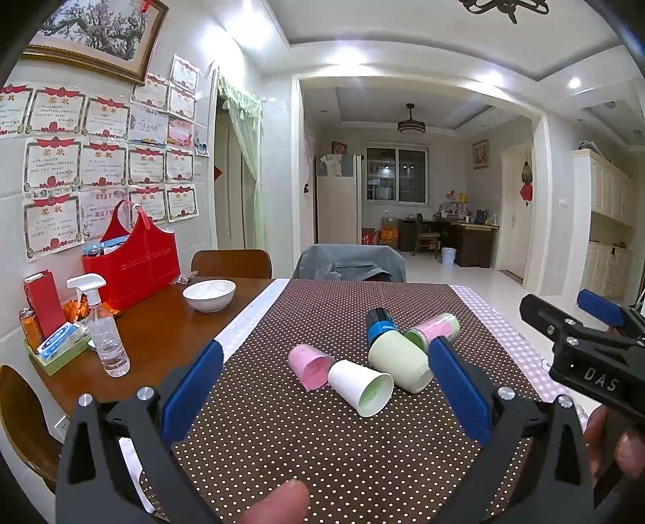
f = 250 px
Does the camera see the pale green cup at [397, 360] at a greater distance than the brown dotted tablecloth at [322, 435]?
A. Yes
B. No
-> A
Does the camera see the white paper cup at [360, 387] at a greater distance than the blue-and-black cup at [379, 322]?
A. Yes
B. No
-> B
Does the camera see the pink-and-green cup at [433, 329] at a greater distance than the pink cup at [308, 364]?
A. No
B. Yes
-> B
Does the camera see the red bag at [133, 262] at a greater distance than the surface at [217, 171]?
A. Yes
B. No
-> B
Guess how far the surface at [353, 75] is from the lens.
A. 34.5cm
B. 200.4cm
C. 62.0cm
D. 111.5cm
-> B
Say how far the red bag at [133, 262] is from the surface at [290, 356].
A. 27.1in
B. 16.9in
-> A
